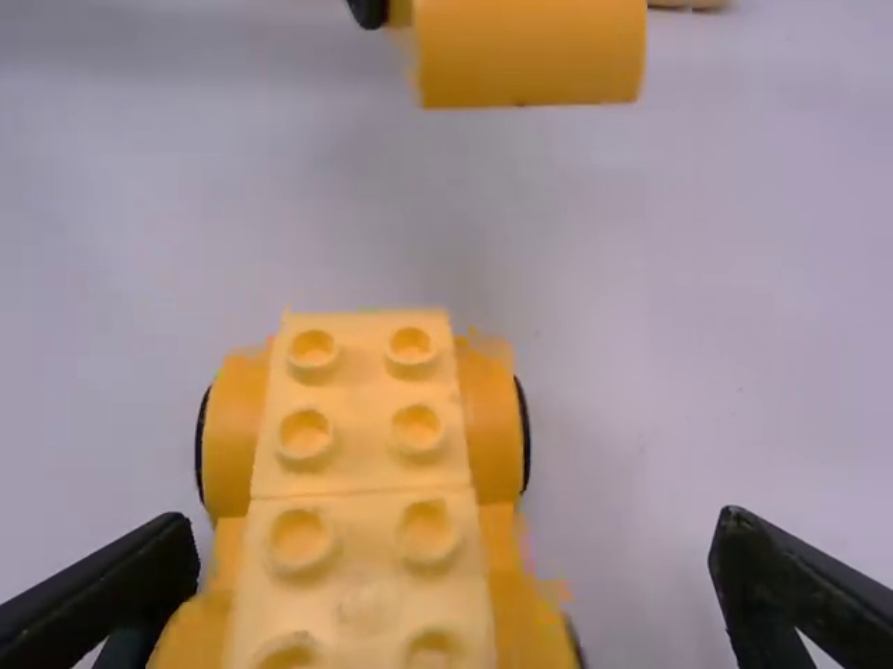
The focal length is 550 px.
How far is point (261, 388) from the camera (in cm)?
9.6
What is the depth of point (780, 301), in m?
0.173
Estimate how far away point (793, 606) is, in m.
0.073
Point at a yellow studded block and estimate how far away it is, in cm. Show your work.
Position in the image: (364, 581)
Edge pixels: (240, 578), (484, 578)
Apparent size = 484 − 240 = 244 px
True size ≈ 3.1 cm
Distance = focal length × true size / apparent size = 550 × 3.1 / 244 = 7.0 cm
